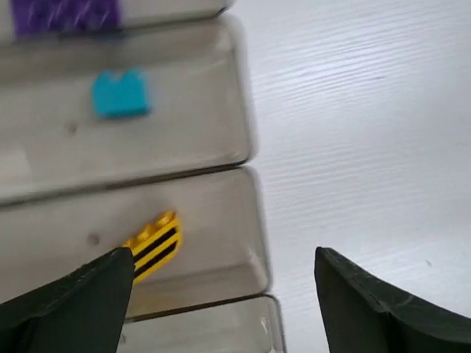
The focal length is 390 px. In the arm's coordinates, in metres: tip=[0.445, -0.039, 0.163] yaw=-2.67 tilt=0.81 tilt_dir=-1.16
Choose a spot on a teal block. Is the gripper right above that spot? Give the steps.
Teal block: at (117, 95)
Spot straight below the gripper: (215, 219)
Error right in the image ≈ -0.058 m
Error up in the image ≈ 0.079 m
Image right, in the arm's axes = (cos(yaw), sin(yaw)) = (cos(-2.67), sin(-2.67)) = (-0.891, -0.454)
Image up, in the arm's axes = (-sin(yaw), cos(yaw)) = (0.454, -0.891)
Move = error right × image right + error up × image up = -0.058 × (-0.891, -0.454) + 0.079 × (0.454, -0.891) = (0.088, -0.044) m
New position = tip + move = (0.445, -0.039) + (0.088, -0.044) = (0.533, -0.083) m
Distance to move = √(0.088² + (-0.044)²) = 0.098 m
Lined up (within 0.02 m)? 0.098 ≥ 0.02, so no
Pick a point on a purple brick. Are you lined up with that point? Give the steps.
Purple brick: at (81, 8)
Spot straight below the gripper: (215, 219)
Error right in the image ≈ -0.079 m
Error up in the image ≈ 0.130 m
Image right, in the arm's axes = (cos(yaw), sin(yaw)) = (cos(-2.67), sin(-2.67)) = (-0.891, -0.454)
Image up, in the arm's axes = (-sin(yaw), cos(yaw)) = (0.454, -0.891)
Move = error right × image right + error up × image up = -0.079 × (-0.891, -0.454) + 0.130 × (0.454, -0.891) = (0.129, -0.080) m
New position = tip + move = (0.445, -0.039) + (0.129, -0.080) = (0.574, -0.119) m
Distance to move = √(0.129² + (-0.080)²) = 0.152 m
Lined up (within 0.02 m)? 0.152 ≥ 0.02, so no
